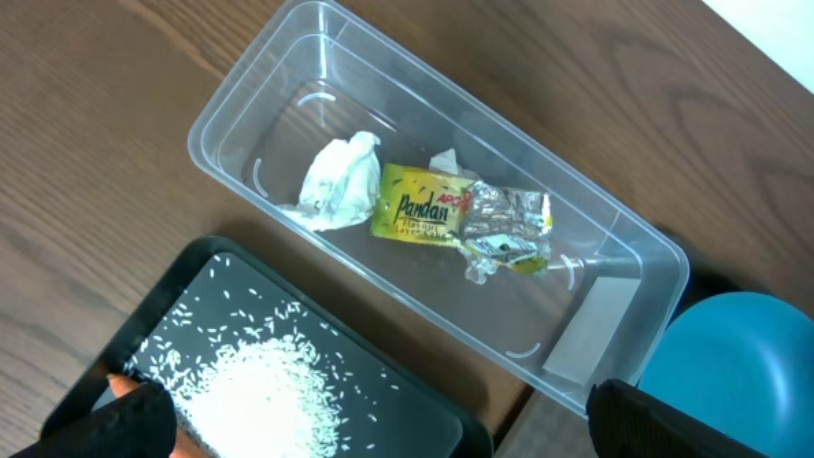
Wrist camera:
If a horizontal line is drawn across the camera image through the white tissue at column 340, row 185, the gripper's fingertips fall below it.
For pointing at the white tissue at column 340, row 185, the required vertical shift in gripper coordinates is down.
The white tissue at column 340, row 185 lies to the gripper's left.
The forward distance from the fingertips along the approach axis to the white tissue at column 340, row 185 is 9.5 in.
